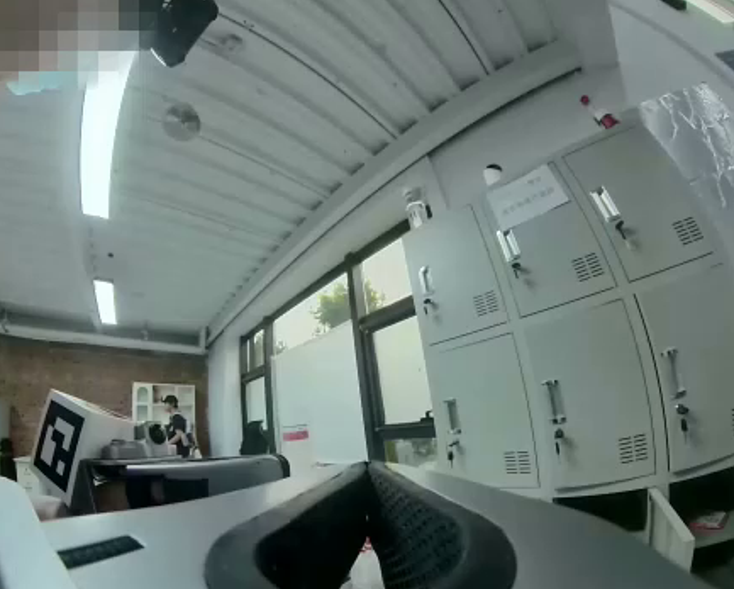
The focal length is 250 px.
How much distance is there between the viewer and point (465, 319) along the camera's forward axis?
738 mm

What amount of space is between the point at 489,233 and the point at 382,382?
1.453 m

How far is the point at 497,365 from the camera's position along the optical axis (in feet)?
2.078

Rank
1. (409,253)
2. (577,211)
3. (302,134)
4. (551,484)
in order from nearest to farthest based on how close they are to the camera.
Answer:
(551,484)
(577,211)
(409,253)
(302,134)

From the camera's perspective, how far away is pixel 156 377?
341.7cm

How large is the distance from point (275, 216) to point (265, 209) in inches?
4.89

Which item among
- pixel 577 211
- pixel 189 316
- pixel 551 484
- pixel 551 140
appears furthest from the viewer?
pixel 189 316

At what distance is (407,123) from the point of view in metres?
1.636

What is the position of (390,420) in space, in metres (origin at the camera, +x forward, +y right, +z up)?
(1.747, 0.178, -0.929)

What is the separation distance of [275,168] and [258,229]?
29.47 inches

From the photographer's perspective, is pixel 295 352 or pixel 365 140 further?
pixel 295 352

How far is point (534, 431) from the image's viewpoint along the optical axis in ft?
1.682

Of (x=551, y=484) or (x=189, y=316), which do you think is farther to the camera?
(x=189, y=316)

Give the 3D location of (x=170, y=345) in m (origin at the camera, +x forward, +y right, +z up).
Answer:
(3.675, -3.344, -0.744)

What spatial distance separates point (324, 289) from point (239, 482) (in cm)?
267.2

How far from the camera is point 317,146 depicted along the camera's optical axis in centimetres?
173.1

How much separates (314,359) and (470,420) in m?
2.121

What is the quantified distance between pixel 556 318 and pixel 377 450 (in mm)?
1645

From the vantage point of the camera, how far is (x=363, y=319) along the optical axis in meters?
2.101

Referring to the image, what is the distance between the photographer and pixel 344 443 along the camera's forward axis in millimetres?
1982

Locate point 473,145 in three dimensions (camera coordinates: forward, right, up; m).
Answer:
(1.436, 0.637, 0.929)

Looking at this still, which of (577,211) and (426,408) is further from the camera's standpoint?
(426,408)

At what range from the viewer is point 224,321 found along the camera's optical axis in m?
3.637
